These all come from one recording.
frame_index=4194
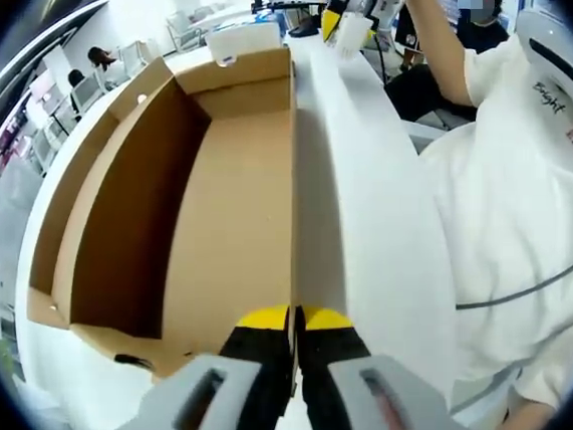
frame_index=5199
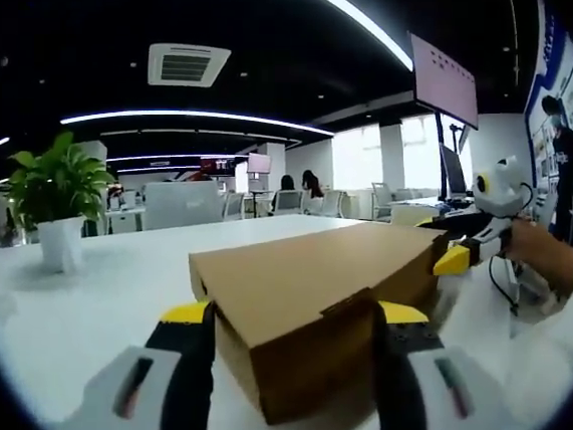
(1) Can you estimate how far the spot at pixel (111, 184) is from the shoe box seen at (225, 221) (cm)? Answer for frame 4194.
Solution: 11.4
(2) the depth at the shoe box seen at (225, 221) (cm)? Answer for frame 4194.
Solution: 19.2
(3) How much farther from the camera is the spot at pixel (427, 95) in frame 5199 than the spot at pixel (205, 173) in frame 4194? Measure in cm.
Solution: 40.9
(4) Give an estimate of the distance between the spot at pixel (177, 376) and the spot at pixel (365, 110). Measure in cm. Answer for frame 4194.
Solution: 31.7
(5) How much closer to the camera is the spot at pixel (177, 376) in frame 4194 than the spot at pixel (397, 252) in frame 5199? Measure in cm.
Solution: 12.8
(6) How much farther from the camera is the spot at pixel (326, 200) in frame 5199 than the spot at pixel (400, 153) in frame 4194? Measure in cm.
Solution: 281.9
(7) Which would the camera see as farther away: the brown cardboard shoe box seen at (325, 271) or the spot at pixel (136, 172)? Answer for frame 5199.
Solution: spot at pixel (136, 172)
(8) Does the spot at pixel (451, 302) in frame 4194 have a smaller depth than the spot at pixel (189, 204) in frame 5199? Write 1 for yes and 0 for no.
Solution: 1
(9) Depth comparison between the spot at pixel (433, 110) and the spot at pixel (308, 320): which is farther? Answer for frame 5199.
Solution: spot at pixel (433, 110)
